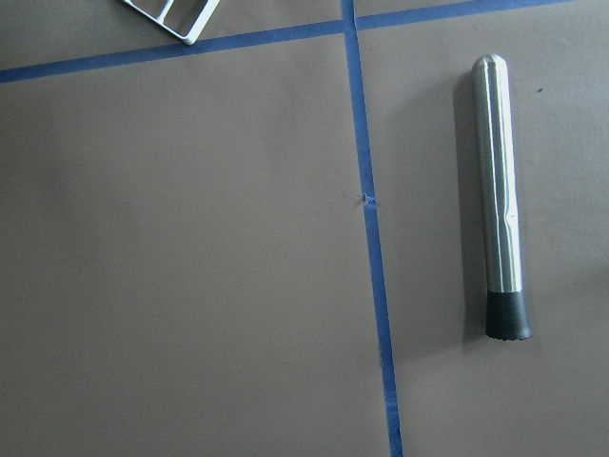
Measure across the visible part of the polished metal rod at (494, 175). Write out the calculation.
Physical size ≈ 20.8 cm
Opposite edges: (484, 56), (509, 339)
Size in pixels = √((509 - 484)² + (339 - 56)²) = 284 px
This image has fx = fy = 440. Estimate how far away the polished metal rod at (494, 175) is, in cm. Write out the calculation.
Distance from the camera = focal length × physical size / size in pixels = 440 × 20.8 / 284 = 32.2 cm
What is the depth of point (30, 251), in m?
0.36
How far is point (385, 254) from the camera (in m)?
0.35
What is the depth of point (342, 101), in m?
0.34
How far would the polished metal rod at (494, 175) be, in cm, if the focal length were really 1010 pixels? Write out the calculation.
Distance from the camera = focal length × physical size / size in pixels = 1010 × 20.8 / 284 = 74.0 cm
